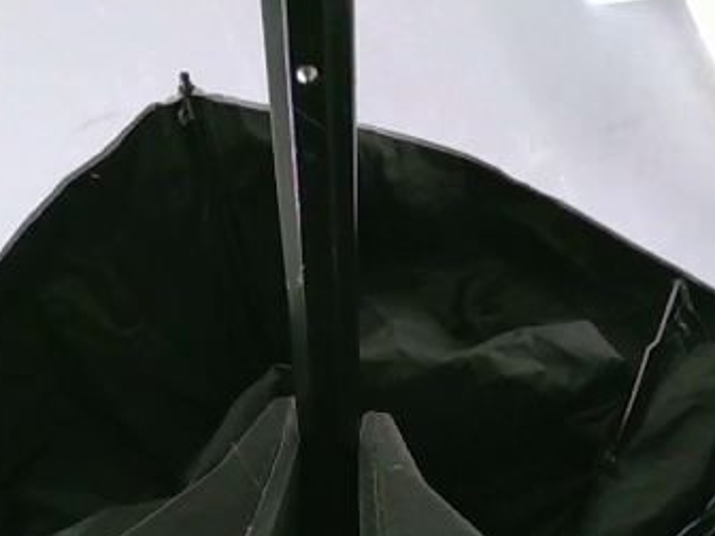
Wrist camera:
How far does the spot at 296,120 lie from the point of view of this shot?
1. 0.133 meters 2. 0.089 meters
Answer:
2
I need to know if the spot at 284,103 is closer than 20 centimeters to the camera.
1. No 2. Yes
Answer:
2
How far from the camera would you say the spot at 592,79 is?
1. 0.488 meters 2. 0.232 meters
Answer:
1
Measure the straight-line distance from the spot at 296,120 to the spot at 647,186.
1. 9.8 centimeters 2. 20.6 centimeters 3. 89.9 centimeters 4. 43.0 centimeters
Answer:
4
